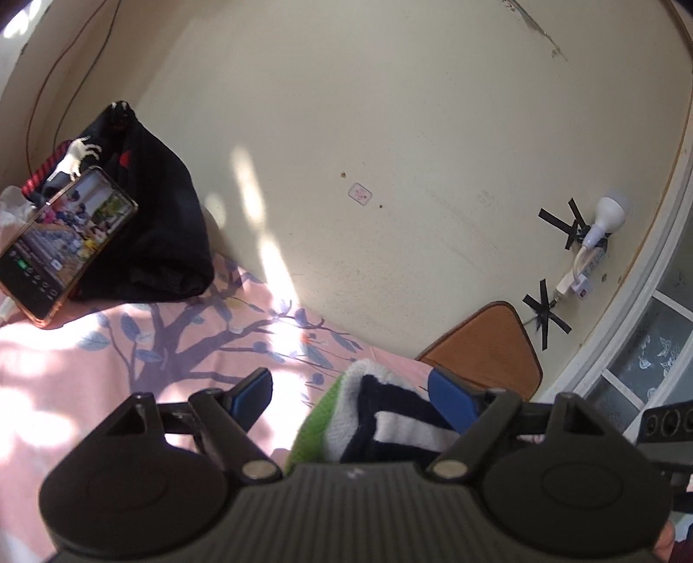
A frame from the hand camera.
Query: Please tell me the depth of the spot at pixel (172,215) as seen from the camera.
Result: ~31.4 cm
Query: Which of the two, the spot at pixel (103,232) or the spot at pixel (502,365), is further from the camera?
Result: the spot at pixel (502,365)
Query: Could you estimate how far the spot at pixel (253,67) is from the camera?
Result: ~36.2 cm
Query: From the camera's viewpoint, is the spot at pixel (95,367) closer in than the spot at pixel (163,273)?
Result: yes
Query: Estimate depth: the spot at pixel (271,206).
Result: ~45.8 cm
